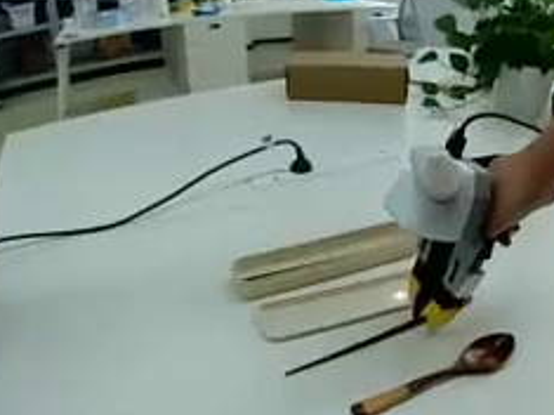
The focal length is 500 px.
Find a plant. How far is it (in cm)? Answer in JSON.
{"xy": [529, 27], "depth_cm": 96.5}
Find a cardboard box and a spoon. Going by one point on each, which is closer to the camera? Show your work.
Cardboard box: pixel (328, 76), depth ≈ 111.5 cm
Spoon: pixel (486, 352), depth ≈ 44.7 cm
Depths: 44.7 < 111.5
Closer to the camera: spoon
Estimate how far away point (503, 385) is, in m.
0.419
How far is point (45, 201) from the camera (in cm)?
82.2
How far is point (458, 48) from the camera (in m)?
1.077
